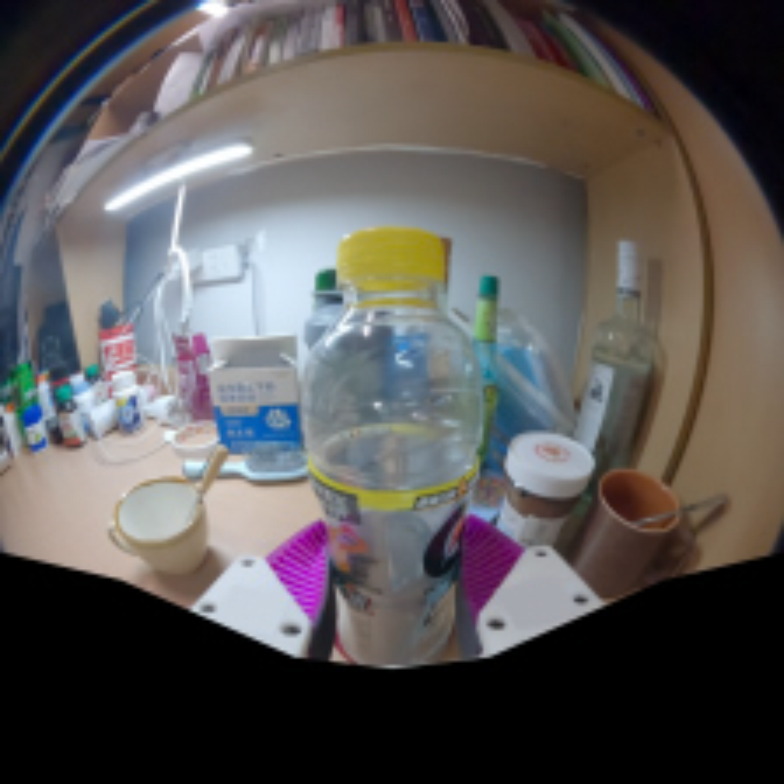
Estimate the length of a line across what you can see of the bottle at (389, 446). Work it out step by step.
Real span: about 5.1 cm
Opposite edges: (306, 446), (477, 446)
Apparent span = 477 - 306 = 171 px
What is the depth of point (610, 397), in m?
0.261
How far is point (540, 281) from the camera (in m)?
0.502
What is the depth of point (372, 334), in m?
0.079
